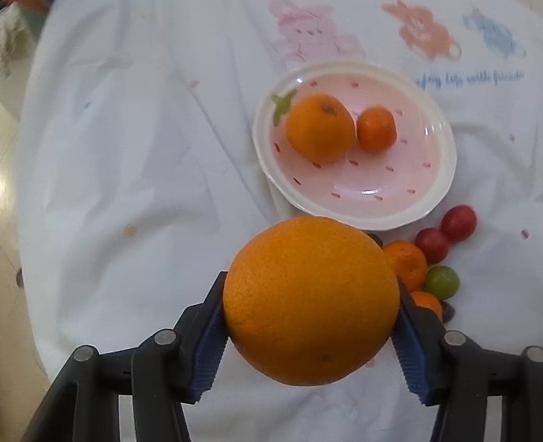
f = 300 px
[INFO] depth reading for point (447, 228) (inches): 9
[INFO] point (80, 138) range from camera (inches): 10
[INFO] point (205, 178) vs point (425, 369) depth delta (inches): 7
[INFO] Euclidean point (447, 228)–point (193, 396) (inches): 10
[INFO] less depth (point (535, 149) vs point (460, 15)): point (535, 149)
[INFO] straight-line distance point (535, 149) to point (460, 15) (inches): 11
